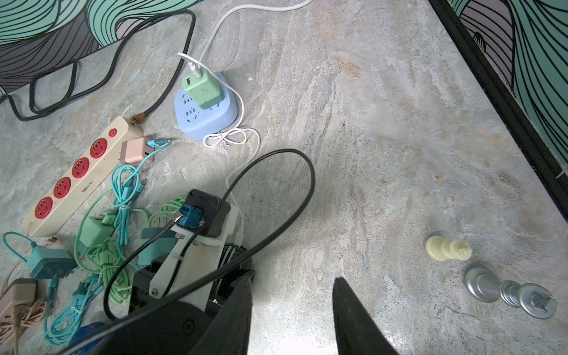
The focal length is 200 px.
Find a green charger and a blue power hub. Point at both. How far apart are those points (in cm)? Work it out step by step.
Green charger: at (203, 89), depth ≈ 29.9 cm
Blue power hub: at (211, 123), depth ≈ 32.9 cm
Difference in the image plane ≈ 4.0 cm
Depth difference = 32.9 - 29.9 = 3.0 cm
Distance = sqrt(difference in the image plane^2 + depth difference^2) = sqrt(4.0^2 + 3.0^2) = 5.0 cm
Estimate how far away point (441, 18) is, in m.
0.329
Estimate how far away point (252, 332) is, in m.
0.254
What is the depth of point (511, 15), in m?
0.269
